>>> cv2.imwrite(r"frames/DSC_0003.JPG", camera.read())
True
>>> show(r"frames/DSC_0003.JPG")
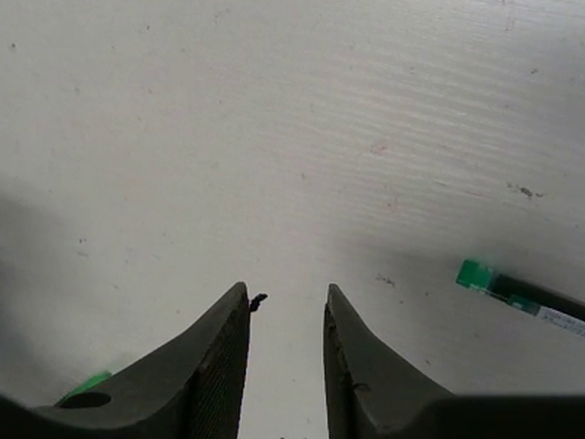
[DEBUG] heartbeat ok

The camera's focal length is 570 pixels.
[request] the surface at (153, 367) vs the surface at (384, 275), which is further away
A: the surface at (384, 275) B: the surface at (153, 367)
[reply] A
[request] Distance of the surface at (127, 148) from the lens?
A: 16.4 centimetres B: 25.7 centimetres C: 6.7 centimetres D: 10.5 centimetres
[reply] B
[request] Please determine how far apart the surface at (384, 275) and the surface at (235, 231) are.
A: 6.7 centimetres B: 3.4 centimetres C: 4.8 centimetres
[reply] A
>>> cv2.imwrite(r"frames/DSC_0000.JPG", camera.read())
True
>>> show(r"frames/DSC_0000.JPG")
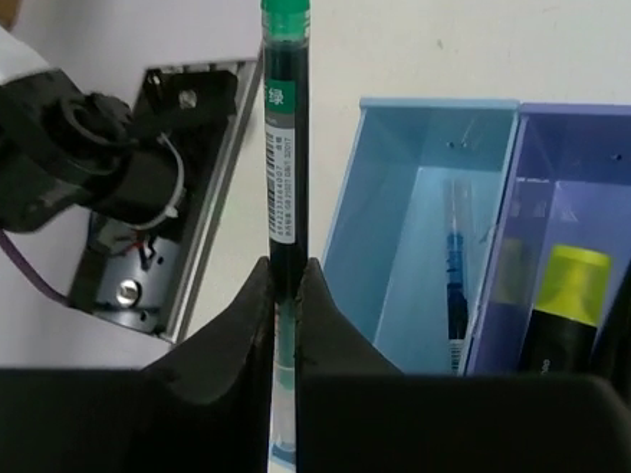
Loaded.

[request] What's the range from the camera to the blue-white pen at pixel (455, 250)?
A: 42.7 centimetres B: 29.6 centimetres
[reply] B
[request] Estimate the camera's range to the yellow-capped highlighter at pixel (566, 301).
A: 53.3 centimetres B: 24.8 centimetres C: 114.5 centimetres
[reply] B
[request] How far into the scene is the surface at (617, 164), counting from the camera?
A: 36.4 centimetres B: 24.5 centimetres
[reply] B
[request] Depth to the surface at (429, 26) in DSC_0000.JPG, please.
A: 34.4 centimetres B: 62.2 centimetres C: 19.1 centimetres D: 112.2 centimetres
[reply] A
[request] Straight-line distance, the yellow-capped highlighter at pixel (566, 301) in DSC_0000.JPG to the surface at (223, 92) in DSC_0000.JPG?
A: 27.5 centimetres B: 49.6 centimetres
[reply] A
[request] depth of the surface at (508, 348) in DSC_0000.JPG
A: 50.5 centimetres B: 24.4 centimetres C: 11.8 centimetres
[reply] B
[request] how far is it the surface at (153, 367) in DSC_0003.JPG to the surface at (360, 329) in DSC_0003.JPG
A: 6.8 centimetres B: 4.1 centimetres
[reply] B
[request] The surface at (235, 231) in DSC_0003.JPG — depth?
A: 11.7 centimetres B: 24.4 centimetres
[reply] B
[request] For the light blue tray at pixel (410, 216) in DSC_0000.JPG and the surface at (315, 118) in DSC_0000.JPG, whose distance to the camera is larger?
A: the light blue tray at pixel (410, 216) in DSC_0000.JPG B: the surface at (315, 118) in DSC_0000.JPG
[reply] B
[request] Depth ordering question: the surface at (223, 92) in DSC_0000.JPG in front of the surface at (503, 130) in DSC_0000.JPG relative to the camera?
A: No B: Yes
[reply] A
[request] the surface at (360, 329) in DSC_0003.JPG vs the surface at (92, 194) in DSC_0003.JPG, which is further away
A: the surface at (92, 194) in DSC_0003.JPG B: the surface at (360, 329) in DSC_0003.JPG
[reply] A
